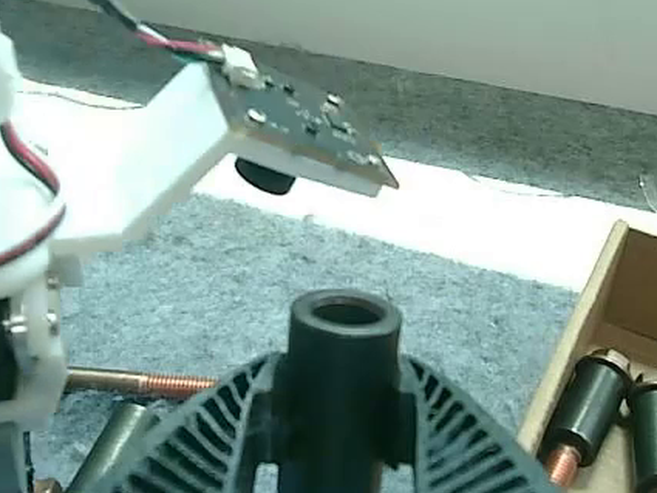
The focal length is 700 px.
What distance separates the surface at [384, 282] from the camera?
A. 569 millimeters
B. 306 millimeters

B.

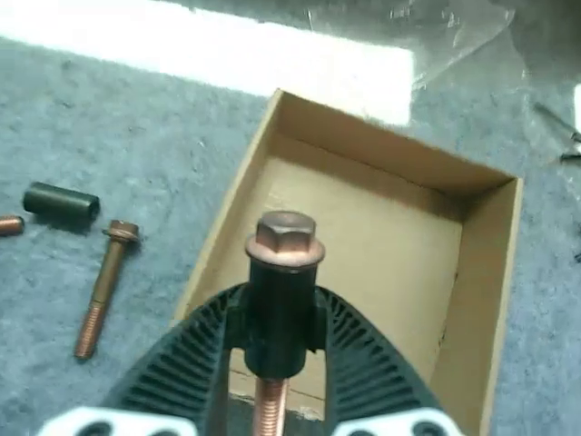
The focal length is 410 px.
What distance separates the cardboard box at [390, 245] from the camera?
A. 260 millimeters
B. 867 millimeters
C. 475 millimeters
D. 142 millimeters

A.

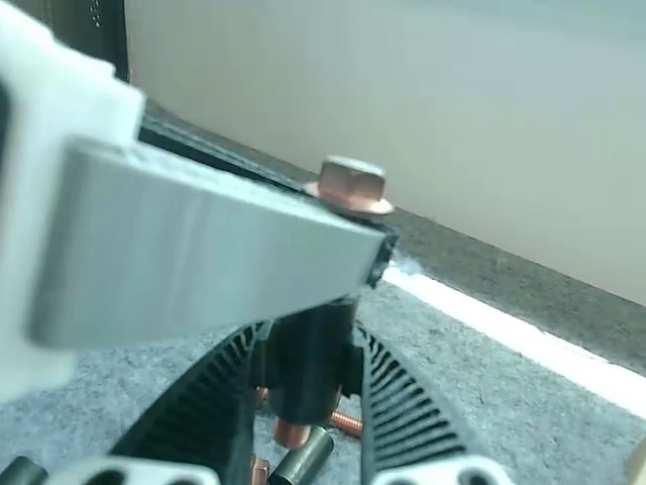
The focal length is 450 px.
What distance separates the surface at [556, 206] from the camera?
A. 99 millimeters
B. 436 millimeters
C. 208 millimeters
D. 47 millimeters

B.

